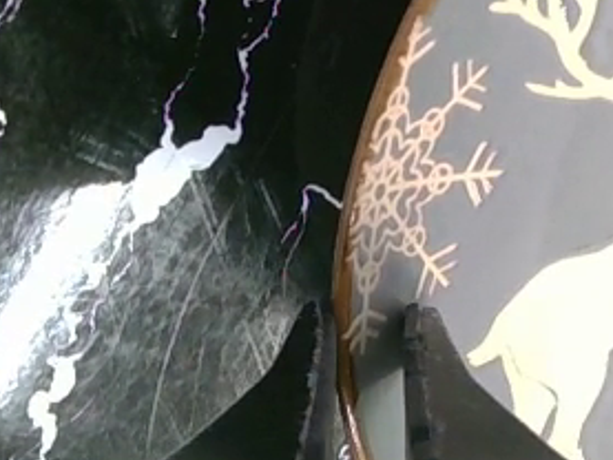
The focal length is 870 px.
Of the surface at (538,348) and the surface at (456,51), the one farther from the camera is the surface at (538,348).
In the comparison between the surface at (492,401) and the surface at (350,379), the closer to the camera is the surface at (492,401).
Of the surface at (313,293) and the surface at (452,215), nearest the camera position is the surface at (452,215).
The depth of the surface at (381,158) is 14.4 cm.
